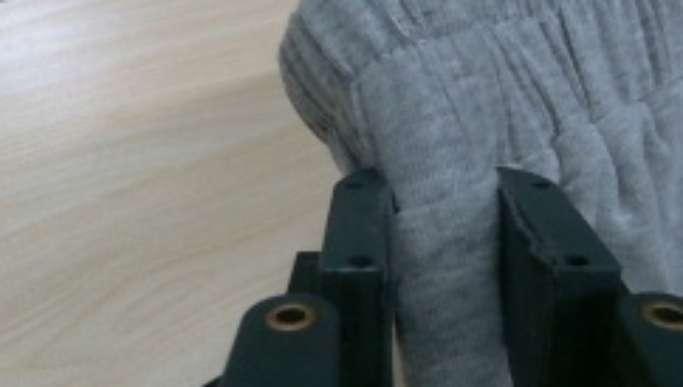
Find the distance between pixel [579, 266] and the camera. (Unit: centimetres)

7.3

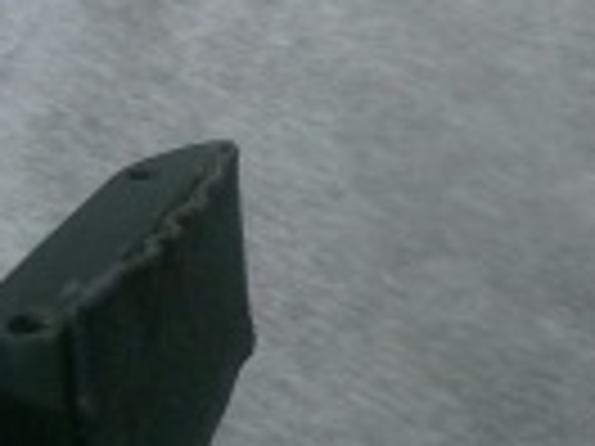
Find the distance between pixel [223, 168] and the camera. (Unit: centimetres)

9.5

